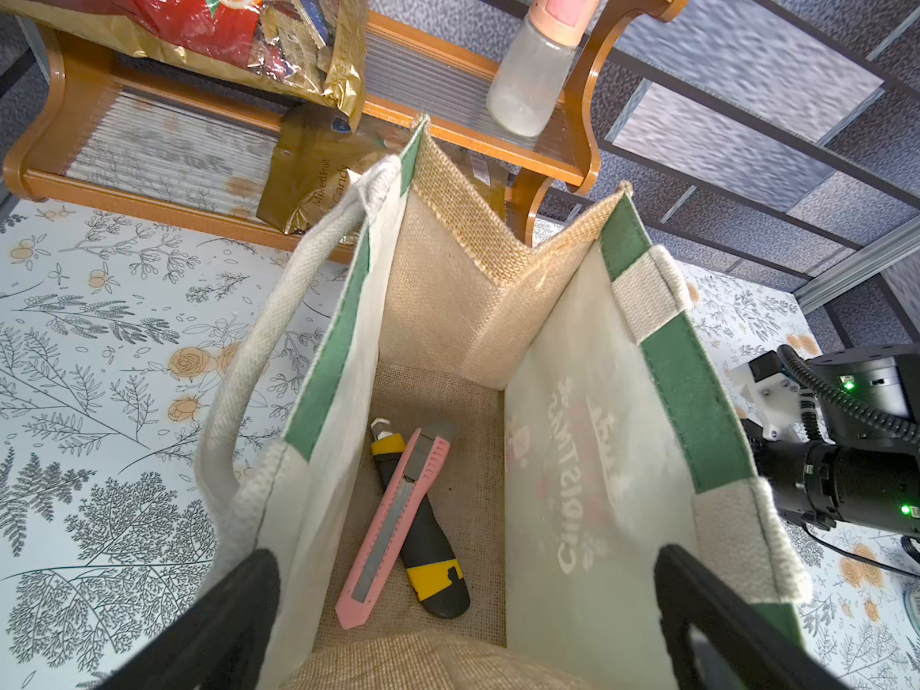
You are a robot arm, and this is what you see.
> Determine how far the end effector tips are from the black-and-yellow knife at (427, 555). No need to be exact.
Measured at the fingertips, my distance to the black-and-yellow knife at (427, 555) is 23 centimeters.
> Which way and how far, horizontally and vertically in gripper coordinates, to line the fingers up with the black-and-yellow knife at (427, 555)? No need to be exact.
The sideways and vertical offset from the gripper's axis to the black-and-yellow knife at (427, 555) is 3 centimeters left and 18 centimeters down.
